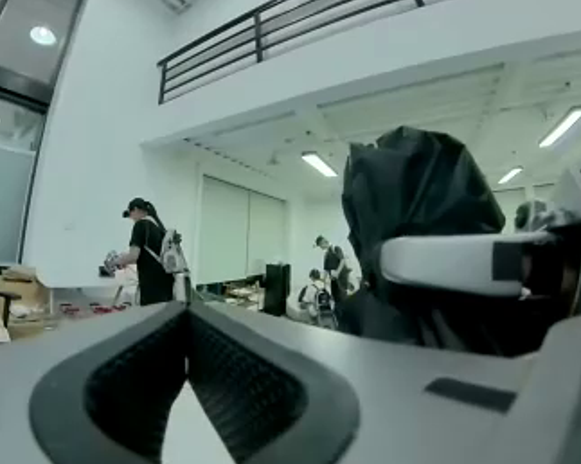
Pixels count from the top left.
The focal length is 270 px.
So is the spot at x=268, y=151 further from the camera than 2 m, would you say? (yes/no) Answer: yes
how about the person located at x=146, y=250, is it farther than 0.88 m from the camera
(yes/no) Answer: yes
